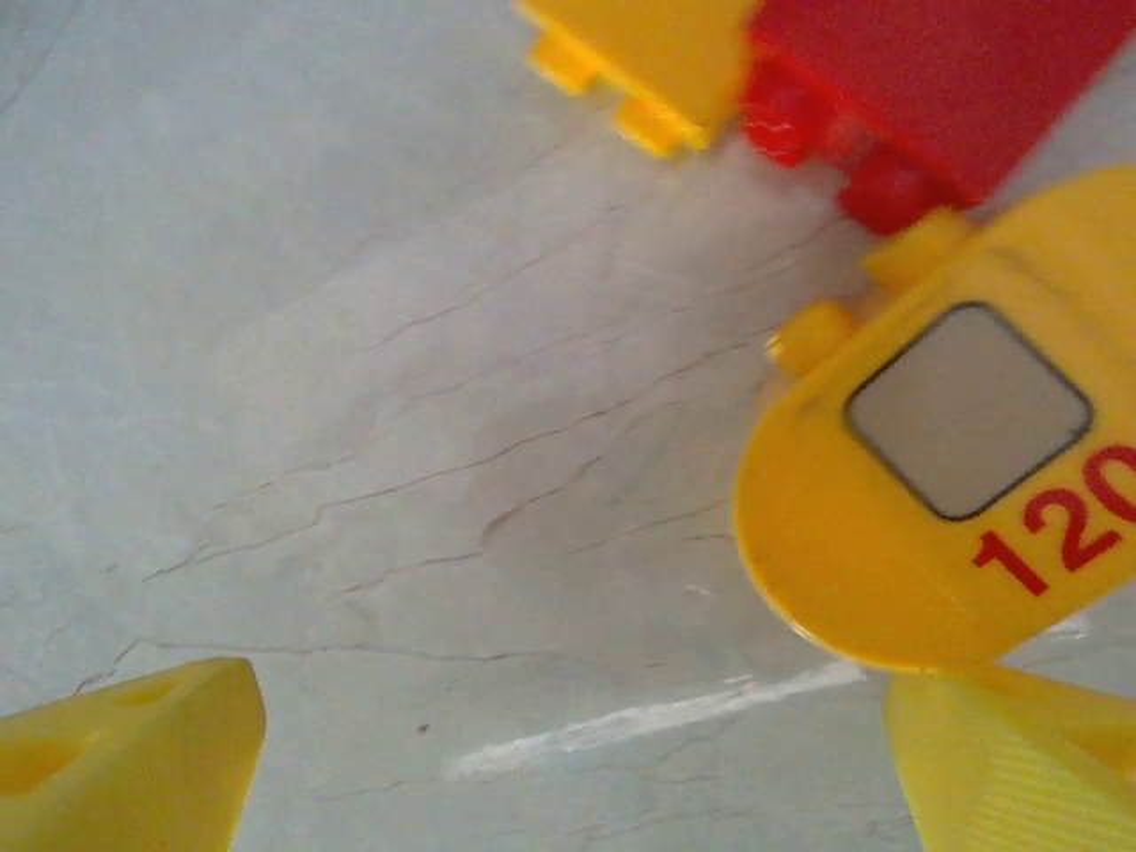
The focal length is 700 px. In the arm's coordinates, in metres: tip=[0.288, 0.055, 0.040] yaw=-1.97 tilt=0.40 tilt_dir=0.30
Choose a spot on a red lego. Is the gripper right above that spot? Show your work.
Red lego: pixel (925, 96)
Where the gripper would land: (615, 601)
Error right in the image ≈ 0.041 m
Error up in the image ≈ 0.075 m
Image right, in the arm's axes = (cos(yaw), sin(yaw)) = (cos(-1.97), sin(-1.97)) = (-0.389, -0.921)
Image up, in the arm's axes = (-sin(yaw), cos(yaw)) = (0.921, -0.389)
Move = error right × image right + error up × image up = 0.041 × (-0.389, -0.921) + 0.075 × (0.921, -0.389) = (0.053, -0.067) m
Target = tip + move = (0.288, 0.055) + (0.053, -0.067) = (0.341, -0.012) m
Distance to move = √(0.053² + (-0.067)²) = 0.085 m
Lined up (within 0.02 m)? 0.085 ≥ 0.02, so no
